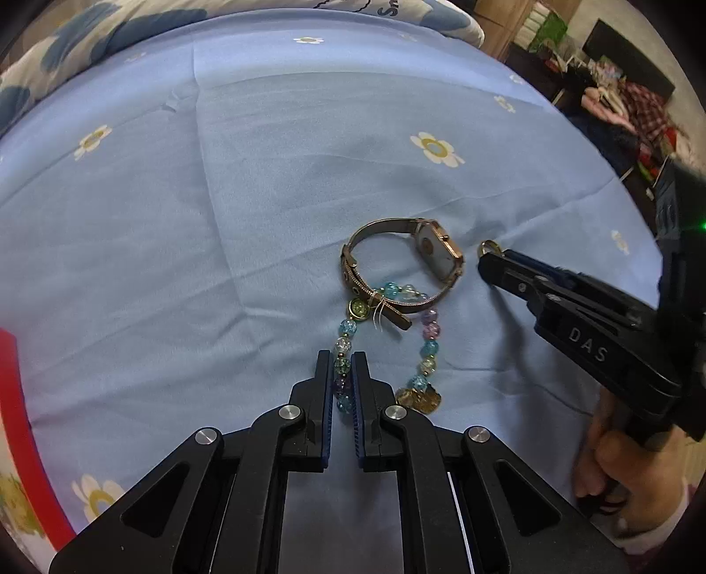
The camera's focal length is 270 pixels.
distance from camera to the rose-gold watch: 14.4 cm
